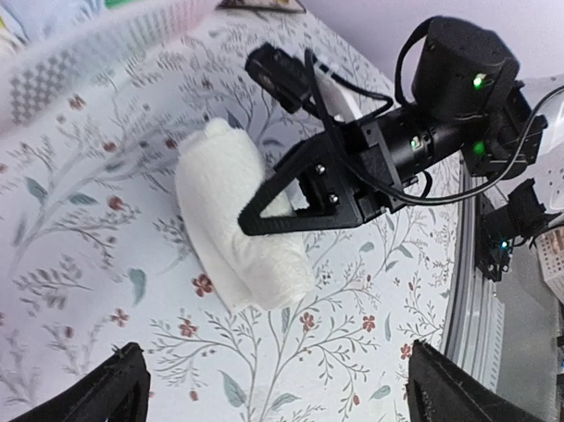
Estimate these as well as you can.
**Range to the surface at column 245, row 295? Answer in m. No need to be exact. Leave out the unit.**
0.23

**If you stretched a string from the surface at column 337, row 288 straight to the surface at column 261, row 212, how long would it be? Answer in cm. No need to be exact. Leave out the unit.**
13

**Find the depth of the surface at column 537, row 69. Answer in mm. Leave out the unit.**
439

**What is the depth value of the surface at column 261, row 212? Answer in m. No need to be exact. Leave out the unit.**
0.20

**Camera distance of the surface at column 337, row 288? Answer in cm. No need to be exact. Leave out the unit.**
29

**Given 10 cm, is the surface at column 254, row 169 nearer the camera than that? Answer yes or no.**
no

